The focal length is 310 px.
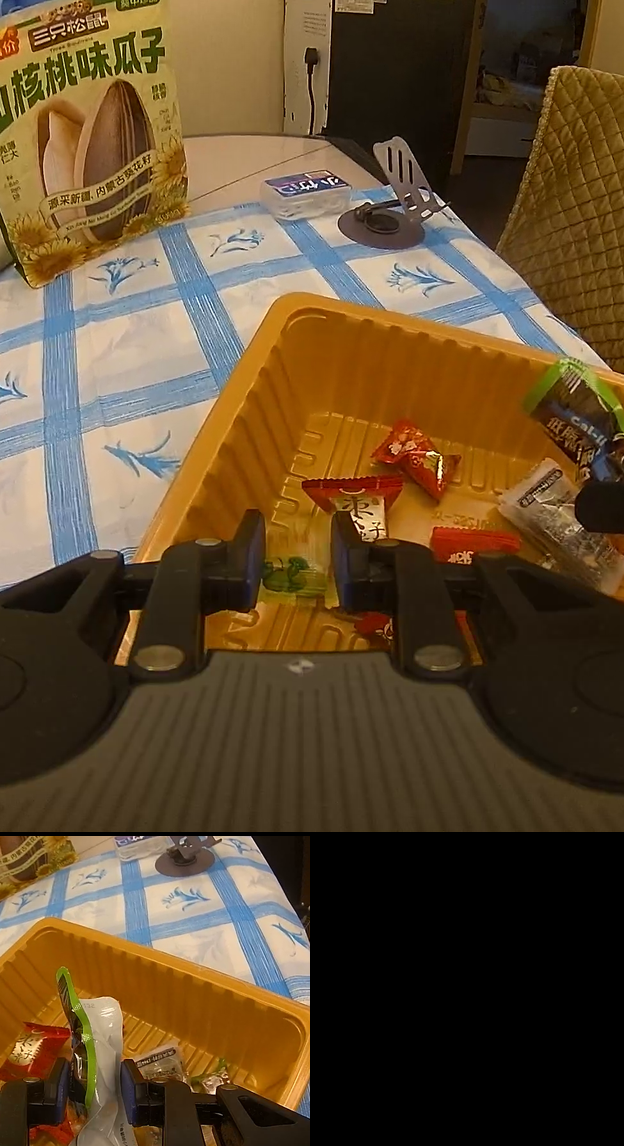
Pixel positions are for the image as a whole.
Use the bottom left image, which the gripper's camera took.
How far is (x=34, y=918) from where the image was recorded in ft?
1.393

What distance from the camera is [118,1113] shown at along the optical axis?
121 mm

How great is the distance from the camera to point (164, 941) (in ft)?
1.097

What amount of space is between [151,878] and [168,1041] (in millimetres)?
269

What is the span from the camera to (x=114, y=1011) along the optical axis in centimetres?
14.1

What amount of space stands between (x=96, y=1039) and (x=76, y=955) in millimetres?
172

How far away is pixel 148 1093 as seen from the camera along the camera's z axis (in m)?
0.097

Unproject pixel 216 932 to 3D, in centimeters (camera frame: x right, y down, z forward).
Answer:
(6.6, -6.0, 32.7)

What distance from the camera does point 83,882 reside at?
1.489 feet

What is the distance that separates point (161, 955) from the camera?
231 millimetres

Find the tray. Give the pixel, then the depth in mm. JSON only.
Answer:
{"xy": [180, 961], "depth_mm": 224}

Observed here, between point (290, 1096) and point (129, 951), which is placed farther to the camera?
point (129, 951)

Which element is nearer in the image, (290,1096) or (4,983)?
(290,1096)

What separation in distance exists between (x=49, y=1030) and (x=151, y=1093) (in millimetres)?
184

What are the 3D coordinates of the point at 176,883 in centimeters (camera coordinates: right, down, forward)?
(3.2, -14.1, 40.2)

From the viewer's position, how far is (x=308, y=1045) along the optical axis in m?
0.165

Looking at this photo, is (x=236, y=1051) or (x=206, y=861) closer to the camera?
(x=236, y=1051)

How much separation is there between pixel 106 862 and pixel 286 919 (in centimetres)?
30.0
